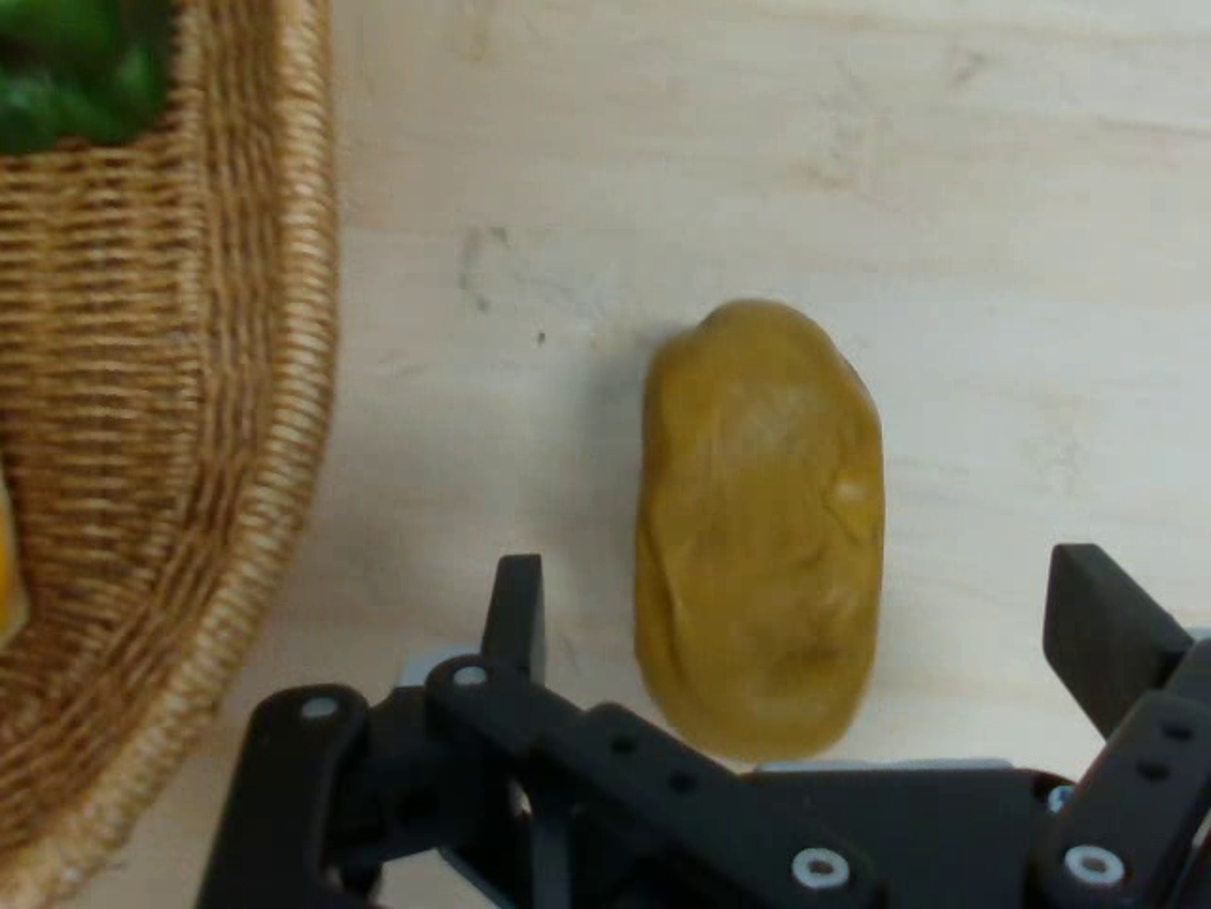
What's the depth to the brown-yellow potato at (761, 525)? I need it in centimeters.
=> Close to 22.0 centimeters.
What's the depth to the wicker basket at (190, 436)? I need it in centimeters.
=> Close to 26.4 centimeters.
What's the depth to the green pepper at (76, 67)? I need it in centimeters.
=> Close to 24.4 centimeters.
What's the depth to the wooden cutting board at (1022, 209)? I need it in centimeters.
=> Close to 28.3 centimeters.
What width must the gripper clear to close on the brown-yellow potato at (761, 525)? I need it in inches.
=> About 1.9 inches.
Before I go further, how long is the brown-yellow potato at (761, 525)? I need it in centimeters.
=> It's about 9.2 centimeters long.
